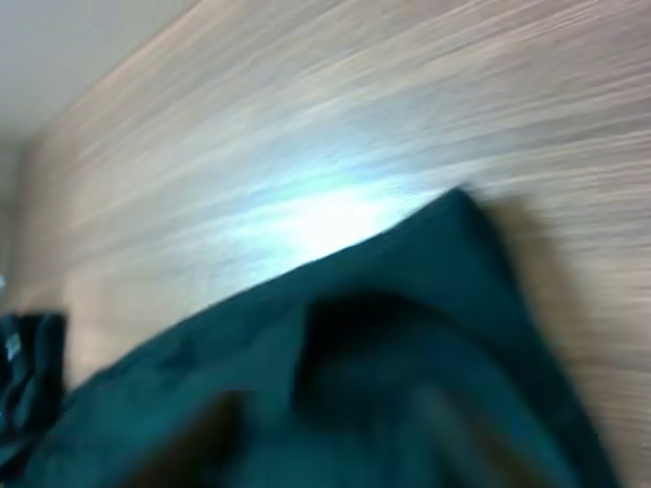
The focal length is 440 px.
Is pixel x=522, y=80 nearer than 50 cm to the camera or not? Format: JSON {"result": true}
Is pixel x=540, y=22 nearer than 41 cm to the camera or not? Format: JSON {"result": true}
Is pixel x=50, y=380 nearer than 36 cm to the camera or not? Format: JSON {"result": false}
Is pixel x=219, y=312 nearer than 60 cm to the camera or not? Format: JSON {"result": true}
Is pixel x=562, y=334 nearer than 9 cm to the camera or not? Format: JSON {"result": false}
